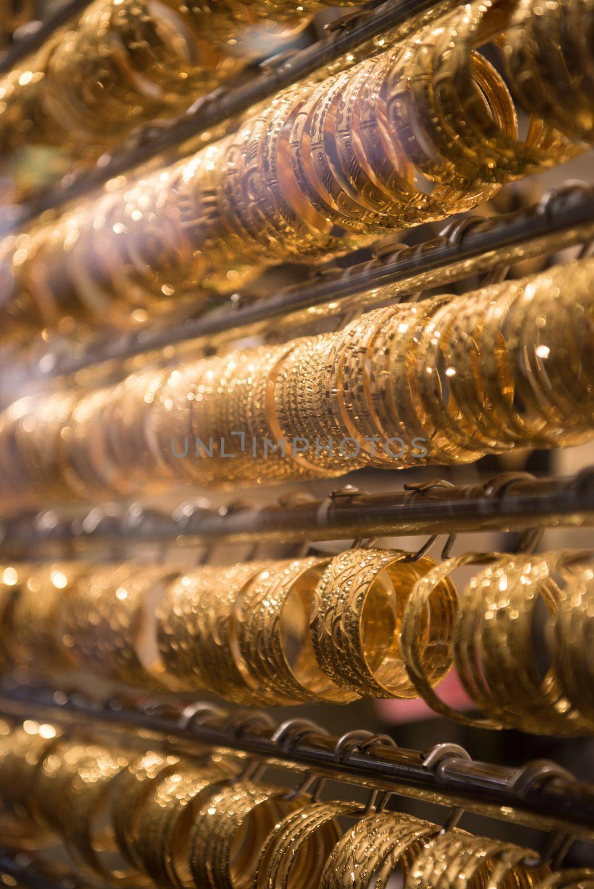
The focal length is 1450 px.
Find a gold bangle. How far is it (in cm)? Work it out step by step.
Pixel: (378, 622)
Edges: (351, 549), (406, 697)
Size in pixels = sqrt((406 - 351)**2 + (697 - 549)**2) = 158 px
Real size ~ 6.5 cm
Distance from the camera = focal length * real size / size in pixels = 1450 * 6.5 / 158 = 59.7 cm
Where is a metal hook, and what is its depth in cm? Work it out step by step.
Pixel: (527, 787)
Edges: (535, 759), (553, 867)
Size in pixels = sqrt((553 - 535)**2 + (867 - 759)**2) = 109 px
Real size ~ 4.2 cm
Distance from the camera = focal length * real size / size in pixels = 1450 * 4.2 / 109 = 55.9 cm
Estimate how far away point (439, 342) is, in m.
0.568
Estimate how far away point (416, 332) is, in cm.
58.0
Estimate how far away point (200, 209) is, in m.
0.683
